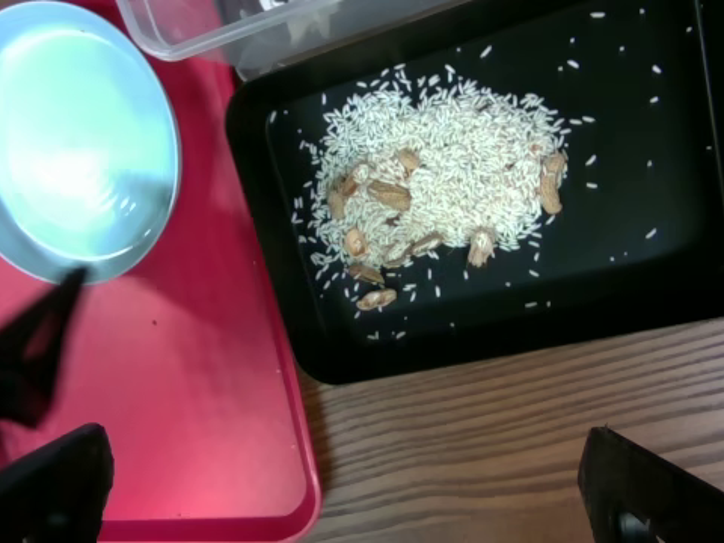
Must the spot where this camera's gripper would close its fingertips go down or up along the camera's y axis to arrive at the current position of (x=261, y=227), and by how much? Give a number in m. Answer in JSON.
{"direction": "up", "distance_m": 0.062}

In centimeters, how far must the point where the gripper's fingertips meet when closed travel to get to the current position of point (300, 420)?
26.4

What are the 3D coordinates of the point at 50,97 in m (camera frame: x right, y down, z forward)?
(-0.217, -0.121, 0.330)

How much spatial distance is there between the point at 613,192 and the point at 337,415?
0.755ft

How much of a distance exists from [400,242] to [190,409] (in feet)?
0.680

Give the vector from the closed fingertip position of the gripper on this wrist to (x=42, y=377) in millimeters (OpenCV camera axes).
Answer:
(-147, 16, 129)

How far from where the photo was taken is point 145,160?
0.327 m

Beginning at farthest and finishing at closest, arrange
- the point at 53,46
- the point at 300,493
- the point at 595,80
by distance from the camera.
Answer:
the point at 300,493
the point at 53,46
the point at 595,80

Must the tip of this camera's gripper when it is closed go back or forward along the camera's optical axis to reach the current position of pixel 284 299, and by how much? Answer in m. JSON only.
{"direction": "forward", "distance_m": 0.209}

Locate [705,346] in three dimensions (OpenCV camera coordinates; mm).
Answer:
(206, 45, 298)

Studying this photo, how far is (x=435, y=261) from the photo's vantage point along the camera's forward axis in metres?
0.311

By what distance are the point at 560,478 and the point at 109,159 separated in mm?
378

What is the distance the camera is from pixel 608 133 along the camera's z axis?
0.916ft

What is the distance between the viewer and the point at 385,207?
306 mm

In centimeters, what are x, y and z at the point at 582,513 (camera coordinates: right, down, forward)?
(14.9, 16.4, 33.4)

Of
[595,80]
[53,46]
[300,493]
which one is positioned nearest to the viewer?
[595,80]

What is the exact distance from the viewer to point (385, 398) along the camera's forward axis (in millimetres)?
342

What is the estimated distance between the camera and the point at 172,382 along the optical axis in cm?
36.7

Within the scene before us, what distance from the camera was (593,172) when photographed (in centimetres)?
28.5

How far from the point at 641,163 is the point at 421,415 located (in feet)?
0.681

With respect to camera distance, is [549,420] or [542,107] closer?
[542,107]

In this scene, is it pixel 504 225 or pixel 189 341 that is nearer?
pixel 504 225

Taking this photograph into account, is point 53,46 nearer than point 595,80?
No

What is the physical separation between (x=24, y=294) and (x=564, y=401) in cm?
40.6

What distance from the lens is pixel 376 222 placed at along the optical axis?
309mm

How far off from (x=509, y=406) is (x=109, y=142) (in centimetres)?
32.5

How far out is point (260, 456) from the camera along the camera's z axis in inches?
14.46
